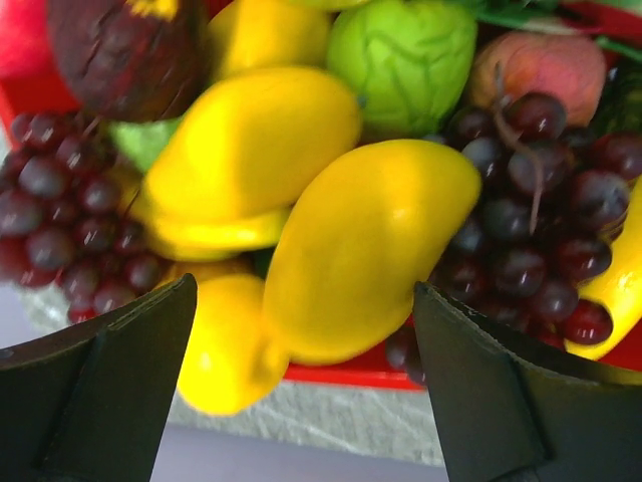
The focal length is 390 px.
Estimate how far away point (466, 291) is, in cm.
15.6
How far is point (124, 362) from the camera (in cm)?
9.7
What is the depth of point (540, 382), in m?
0.06
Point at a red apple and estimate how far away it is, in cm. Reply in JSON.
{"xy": [25, 54], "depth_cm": 18.7}
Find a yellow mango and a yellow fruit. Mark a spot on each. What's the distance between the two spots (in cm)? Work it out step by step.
Yellow mango: pixel (266, 128), depth ≈ 14.9 cm
Yellow fruit: pixel (368, 230), depth ≈ 13.6 cm
Offset across the image ≈ 5.4 cm
Depth offset = 14.9 - 13.6 = 1.3 cm
Distance = √(offset across the image² + depth offset²) = √(5.4² + 1.3²) = 5.6 cm
